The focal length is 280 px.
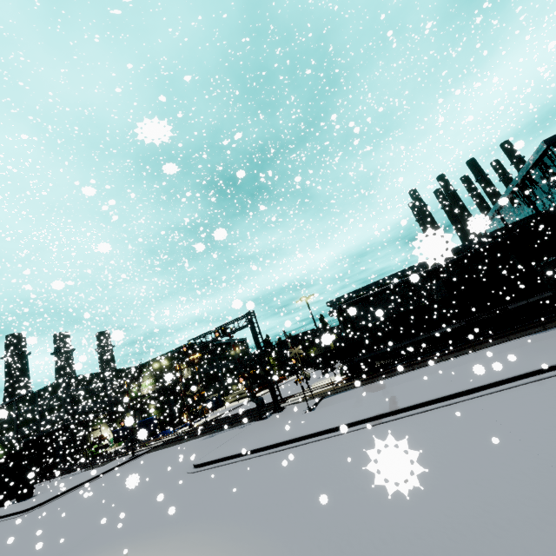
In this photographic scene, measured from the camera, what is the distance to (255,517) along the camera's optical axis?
7582 millimetres

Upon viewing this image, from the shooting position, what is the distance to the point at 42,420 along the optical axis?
52656 millimetres

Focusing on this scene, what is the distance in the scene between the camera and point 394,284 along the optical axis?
41688 mm

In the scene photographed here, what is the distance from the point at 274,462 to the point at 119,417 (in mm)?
57069

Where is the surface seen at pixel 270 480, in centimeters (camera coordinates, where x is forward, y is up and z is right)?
(977, -713, -26)

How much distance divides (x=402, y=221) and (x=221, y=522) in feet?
33.5

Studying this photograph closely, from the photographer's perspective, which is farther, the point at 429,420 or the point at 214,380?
the point at 214,380

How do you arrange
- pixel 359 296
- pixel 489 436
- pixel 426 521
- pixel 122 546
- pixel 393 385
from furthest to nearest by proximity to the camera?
pixel 359 296 → pixel 393 385 → pixel 122 546 → pixel 489 436 → pixel 426 521

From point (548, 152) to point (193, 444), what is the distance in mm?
47195

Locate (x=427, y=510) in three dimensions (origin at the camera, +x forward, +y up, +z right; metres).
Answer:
(5.41, -4.53, 2.92)

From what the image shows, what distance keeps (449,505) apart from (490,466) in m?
1.57

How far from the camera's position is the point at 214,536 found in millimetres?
7367

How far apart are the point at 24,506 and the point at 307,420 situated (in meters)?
24.4

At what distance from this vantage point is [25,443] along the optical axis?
51219 mm

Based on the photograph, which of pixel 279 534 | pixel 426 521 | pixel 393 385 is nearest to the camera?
pixel 426 521

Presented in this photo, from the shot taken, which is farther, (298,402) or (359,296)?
(359,296)

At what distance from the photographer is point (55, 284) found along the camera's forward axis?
4539 mm

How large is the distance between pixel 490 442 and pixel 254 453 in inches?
410

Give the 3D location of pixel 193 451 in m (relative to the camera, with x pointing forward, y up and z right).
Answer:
(21.02, -13.10, -6.40)

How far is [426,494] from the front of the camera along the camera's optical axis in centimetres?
591

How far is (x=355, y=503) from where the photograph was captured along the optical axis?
651 centimetres

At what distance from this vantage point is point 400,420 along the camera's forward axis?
11.2 metres

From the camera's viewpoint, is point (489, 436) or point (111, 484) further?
point (111, 484)
